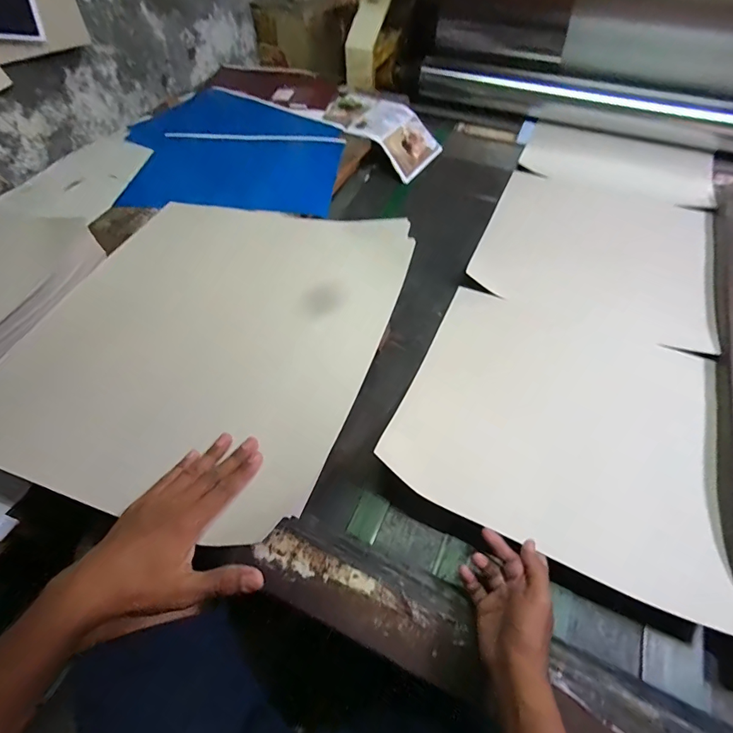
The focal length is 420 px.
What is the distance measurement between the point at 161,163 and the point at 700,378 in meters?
1.17

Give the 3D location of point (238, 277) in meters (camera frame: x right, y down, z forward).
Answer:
(-0.211, -0.147, 0.686)

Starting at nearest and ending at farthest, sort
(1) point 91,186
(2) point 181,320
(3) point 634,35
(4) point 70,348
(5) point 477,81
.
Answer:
(4) point 70,348 < (2) point 181,320 < (1) point 91,186 < (3) point 634,35 < (5) point 477,81

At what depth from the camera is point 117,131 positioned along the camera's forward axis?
104.6 cm

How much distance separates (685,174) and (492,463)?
96.9cm

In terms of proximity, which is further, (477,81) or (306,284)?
(477,81)

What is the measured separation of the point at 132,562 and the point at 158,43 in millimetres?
1297

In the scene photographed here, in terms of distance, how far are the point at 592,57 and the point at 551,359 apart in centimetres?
86.5

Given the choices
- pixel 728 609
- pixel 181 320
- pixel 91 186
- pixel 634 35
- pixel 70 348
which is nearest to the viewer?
pixel 728 609

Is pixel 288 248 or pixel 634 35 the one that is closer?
pixel 288 248

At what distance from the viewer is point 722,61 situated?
97.1cm

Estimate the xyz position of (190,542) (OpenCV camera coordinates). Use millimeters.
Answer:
(-149, 149, 354)

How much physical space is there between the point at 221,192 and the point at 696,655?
1.19 metres

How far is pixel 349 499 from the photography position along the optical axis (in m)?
0.58

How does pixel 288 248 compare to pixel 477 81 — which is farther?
pixel 477 81

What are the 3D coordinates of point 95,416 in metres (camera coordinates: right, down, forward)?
(-0.371, 0.069, 0.572)

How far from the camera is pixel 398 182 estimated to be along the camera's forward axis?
102.6 cm

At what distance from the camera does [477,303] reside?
31.25 inches

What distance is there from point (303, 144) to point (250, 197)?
0.18 meters

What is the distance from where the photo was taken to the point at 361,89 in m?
1.17

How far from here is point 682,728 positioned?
1.370ft

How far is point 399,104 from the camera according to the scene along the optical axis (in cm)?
111.0

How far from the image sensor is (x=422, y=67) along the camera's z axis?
1.19 m
